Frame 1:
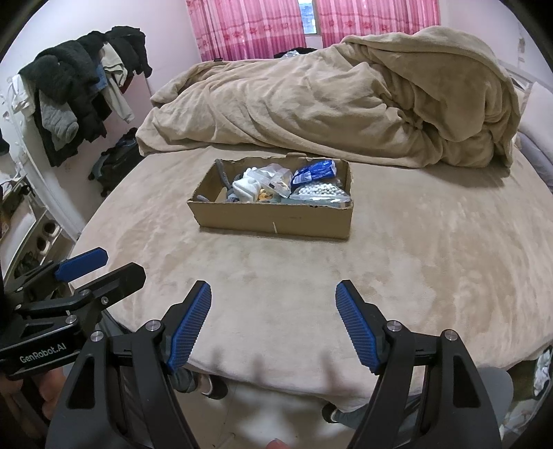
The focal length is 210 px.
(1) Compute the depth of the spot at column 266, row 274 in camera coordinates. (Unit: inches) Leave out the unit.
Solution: 11.5
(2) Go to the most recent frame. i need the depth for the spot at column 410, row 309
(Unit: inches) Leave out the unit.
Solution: 8.8
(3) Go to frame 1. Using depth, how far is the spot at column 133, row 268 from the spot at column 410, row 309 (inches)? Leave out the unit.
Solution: 12.0
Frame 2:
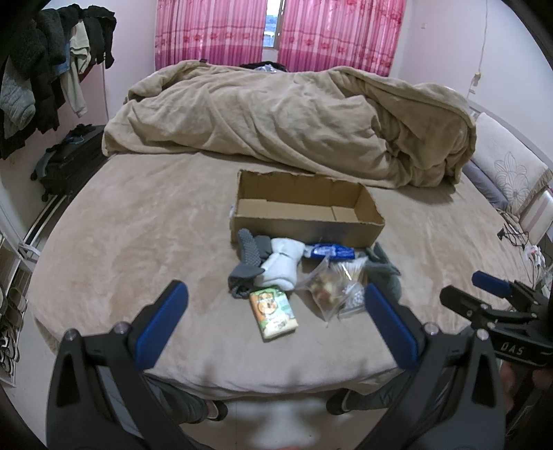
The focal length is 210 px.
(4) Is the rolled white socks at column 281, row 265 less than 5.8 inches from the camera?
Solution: no
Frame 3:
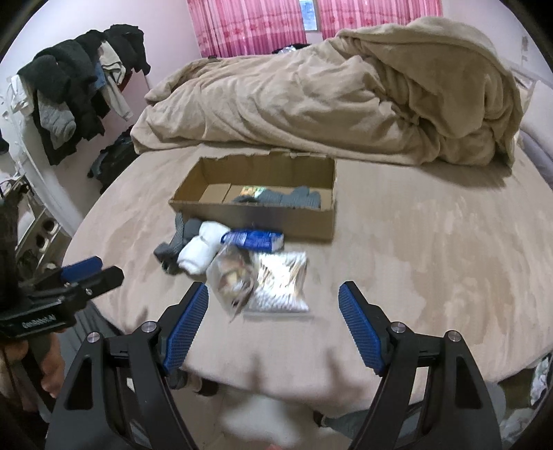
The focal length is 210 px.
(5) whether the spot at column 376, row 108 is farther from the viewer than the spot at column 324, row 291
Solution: yes
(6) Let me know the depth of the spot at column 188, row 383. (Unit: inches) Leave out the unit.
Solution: 18.6
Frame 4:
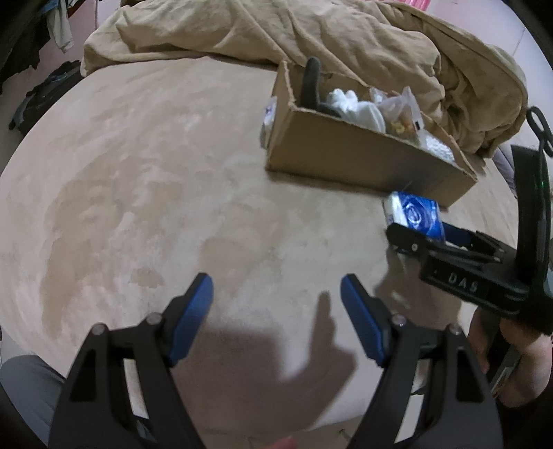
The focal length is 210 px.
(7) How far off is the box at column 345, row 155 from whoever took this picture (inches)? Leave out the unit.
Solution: 6.1
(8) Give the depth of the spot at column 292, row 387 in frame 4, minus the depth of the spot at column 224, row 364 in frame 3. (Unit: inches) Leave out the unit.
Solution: -4.4
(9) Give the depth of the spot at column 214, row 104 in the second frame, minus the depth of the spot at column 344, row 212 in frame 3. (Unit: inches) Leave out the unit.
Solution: 5.4
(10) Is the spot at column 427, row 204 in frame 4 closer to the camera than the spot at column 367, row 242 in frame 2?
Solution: yes
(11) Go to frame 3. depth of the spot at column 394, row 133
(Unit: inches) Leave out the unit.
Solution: 14.7
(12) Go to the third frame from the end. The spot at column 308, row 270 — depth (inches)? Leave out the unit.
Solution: 12.6
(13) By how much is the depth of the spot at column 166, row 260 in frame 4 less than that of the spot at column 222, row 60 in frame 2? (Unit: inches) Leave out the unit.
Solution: 72.2
